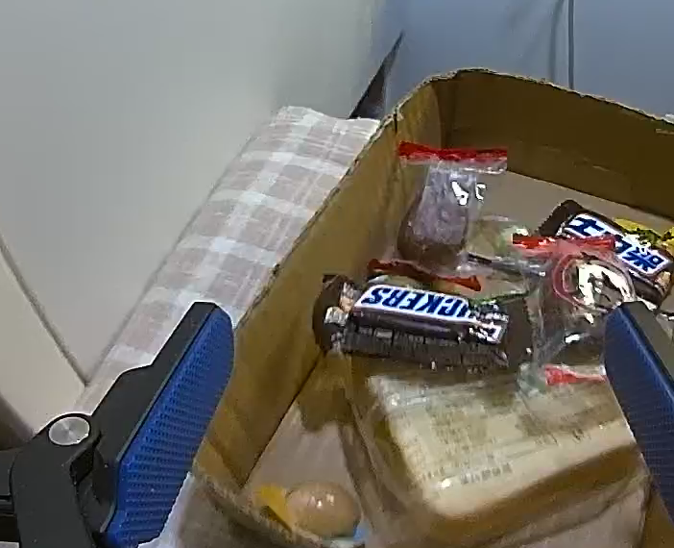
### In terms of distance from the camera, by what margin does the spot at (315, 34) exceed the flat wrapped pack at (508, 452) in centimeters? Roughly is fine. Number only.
25

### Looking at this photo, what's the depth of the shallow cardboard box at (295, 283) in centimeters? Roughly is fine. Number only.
23

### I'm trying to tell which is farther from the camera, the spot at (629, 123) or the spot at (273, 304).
spot at (629, 123)

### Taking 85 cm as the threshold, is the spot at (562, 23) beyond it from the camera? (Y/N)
N

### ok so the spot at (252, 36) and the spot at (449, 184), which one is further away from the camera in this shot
spot at (252, 36)

